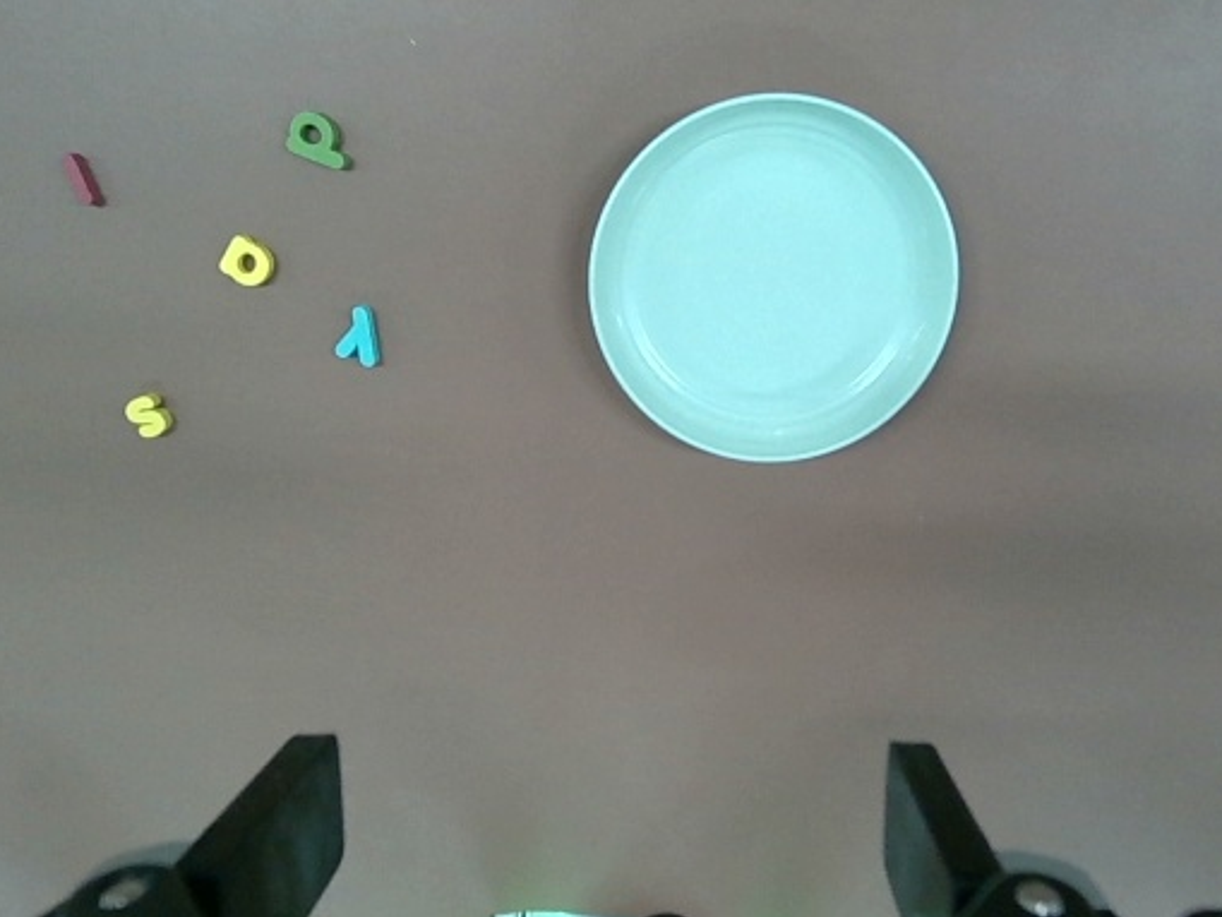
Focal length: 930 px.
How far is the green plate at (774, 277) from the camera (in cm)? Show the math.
Actual span: about 19.9 cm
Edge pixels: (589, 278), (959, 278)
Span in the image = 959 - 589 = 370 px
Depth = focal length * actual span / span in the image = 930 * 19.9 / 370 = 50.0 cm
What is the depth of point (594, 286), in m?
0.501
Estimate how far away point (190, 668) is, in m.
0.611
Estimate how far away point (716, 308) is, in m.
0.525
